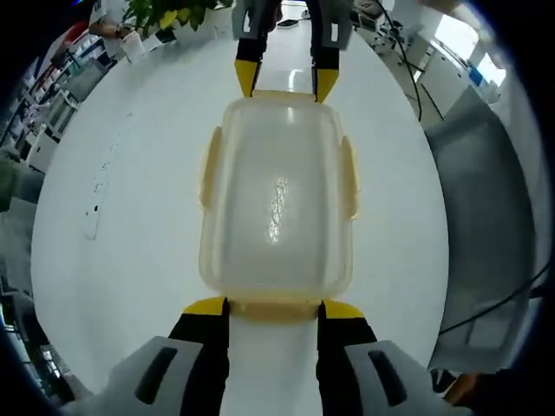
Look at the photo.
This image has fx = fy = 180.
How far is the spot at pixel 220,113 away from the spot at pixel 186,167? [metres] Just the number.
0.102
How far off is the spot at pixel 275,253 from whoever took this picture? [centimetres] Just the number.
12.7
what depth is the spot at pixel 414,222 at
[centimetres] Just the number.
19.7
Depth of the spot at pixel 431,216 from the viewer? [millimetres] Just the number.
199
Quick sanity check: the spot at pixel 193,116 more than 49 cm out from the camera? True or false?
False
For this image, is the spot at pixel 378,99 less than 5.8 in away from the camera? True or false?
False
